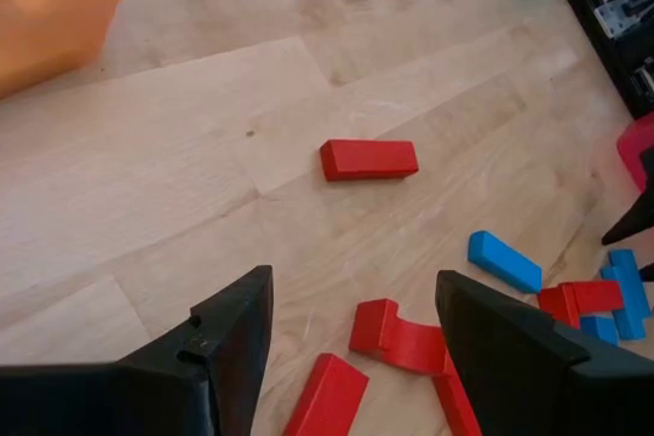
If the gripper were lined up over the red block at (357, 159) but meant to reach the blue block at (492, 254), which way should it shift in the image, right or left? Right.
If someone pokes the right side of the red block at (357, 159) from the camera's perspective, does it slide closer or farther with respect to the blue block at (492, 254)? Farther.
Would a gripper starting at the left edge of the image have more or less risk of hitting the blue brick at (597, 326) than one at the right edge? Less.
